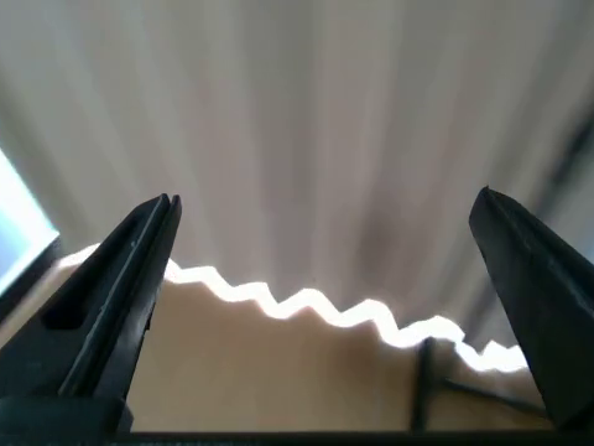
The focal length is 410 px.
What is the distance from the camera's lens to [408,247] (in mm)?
939

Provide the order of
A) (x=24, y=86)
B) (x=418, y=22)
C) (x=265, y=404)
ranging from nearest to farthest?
(x=418, y=22) → (x=24, y=86) → (x=265, y=404)

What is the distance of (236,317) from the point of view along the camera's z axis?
4.083 feet

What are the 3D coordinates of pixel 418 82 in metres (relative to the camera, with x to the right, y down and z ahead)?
(0.197, -0.228, 0.651)

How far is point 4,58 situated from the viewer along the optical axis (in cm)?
78.5

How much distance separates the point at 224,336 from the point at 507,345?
804 mm

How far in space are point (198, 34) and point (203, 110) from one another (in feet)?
0.51

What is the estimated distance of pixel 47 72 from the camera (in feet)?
2.57

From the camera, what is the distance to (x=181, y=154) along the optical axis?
0.89m

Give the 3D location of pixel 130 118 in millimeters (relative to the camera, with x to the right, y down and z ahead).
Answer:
(-350, -219, 834)

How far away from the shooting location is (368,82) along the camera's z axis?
0.67 m

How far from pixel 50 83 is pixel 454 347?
1.20 meters

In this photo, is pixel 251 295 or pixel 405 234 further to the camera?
pixel 251 295

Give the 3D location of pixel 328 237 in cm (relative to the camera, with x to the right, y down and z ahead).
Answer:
(7.5, 3.5, 98.9)

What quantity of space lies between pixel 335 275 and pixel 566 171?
596mm

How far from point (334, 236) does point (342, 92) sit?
15.04 inches

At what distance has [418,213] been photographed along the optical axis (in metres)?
0.85

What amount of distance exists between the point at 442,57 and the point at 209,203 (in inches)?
24.51

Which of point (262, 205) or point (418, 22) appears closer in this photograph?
point (418, 22)

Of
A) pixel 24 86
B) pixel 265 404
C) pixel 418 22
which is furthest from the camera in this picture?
pixel 265 404

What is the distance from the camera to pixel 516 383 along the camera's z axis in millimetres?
1065

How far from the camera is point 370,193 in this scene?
2.818 feet

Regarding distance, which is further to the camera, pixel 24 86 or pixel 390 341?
pixel 390 341
